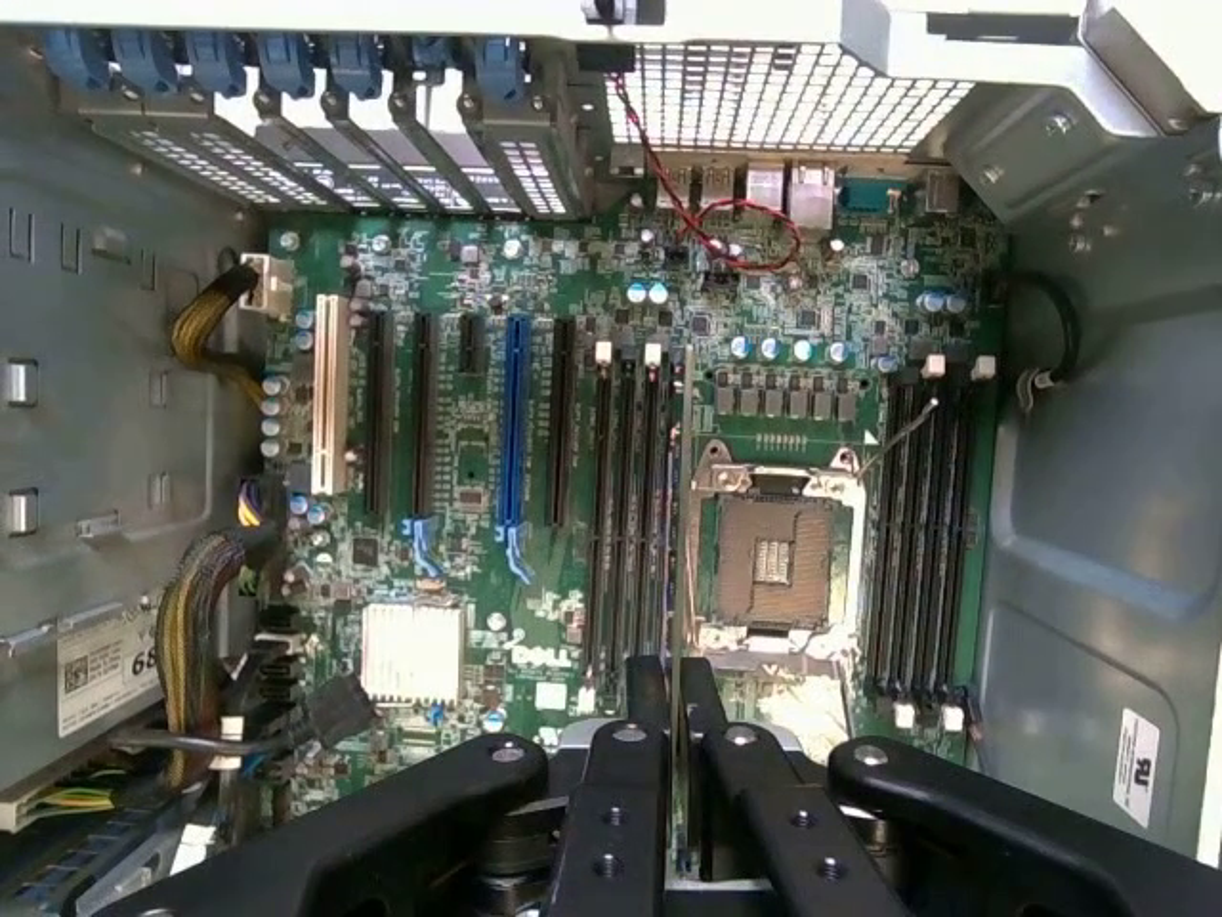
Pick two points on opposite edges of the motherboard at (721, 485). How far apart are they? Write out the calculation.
Real span ≈ 30.7 cm
Edge pixels: (289, 513), (990, 469)
Span in the image = sqrt((990 - 289)^2 + (513 - 469)^2) = 702 px
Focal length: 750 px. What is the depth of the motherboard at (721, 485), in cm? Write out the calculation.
Depth = focal length * real span / span in the image = 750 * 30.7 / 702 = 32.8 cm
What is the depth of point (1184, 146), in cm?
18.4
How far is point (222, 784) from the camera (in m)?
0.30
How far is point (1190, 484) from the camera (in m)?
0.20
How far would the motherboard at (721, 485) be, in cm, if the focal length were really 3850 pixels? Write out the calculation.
Depth = focal length * real span / span in the image = 3850 * 30.7 / 702 = 168.4 cm
